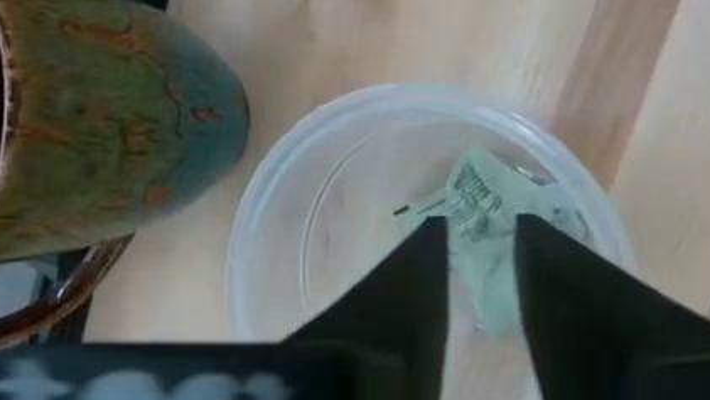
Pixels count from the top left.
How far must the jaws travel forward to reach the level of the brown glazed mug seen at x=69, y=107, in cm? 5.0
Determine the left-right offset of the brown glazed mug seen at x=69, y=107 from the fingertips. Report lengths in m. 0.113 to the left
